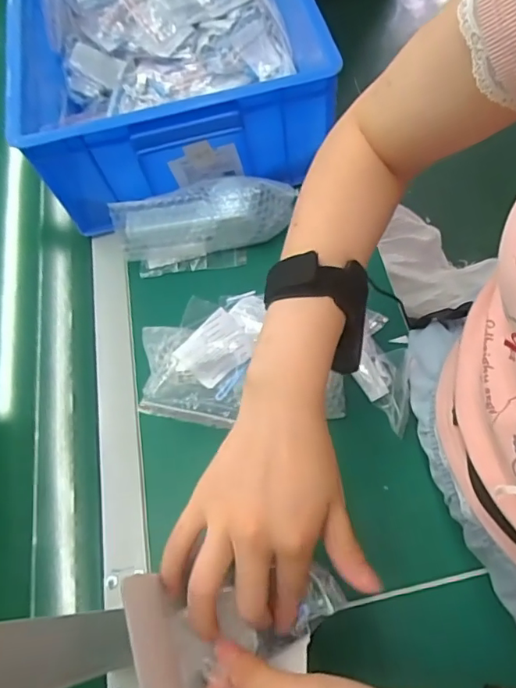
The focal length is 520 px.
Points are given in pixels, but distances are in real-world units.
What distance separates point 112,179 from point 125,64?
0.835 ft

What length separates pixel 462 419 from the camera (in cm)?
36.2

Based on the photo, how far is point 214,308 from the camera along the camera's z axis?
20.05 inches

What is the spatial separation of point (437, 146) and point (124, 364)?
47.5cm

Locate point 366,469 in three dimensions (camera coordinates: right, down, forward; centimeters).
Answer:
(10.4, 11.9, 49.9)

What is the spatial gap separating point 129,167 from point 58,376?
0.24m

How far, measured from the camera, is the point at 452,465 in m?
0.38

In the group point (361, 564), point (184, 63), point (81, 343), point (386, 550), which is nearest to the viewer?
point (361, 564)

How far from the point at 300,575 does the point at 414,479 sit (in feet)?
0.78

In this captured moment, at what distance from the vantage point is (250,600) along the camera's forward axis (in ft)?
0.95

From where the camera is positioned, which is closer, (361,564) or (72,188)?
(361,564)

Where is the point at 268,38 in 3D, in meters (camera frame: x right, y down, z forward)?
(0.015, -0.419, 0.680)

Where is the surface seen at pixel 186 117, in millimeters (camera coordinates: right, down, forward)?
(-71, -225, 502)

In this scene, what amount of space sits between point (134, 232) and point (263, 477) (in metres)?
0.39

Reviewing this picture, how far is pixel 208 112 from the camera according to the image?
0.50 metres

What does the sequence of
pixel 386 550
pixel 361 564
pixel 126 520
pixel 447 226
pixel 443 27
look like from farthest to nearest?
pixel 447 226, pixel 126 520, pixel 386 550, pixel 361 564, pixel 443 27

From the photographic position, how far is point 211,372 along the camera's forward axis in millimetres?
483

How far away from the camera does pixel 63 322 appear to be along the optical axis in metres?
0.60

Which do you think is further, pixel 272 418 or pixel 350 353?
pixel 350 353

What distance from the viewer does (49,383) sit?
570 millimetres

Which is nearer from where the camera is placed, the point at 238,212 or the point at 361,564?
the point at 361,564

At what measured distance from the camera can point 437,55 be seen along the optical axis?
0.25m

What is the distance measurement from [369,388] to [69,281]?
1.214 feet
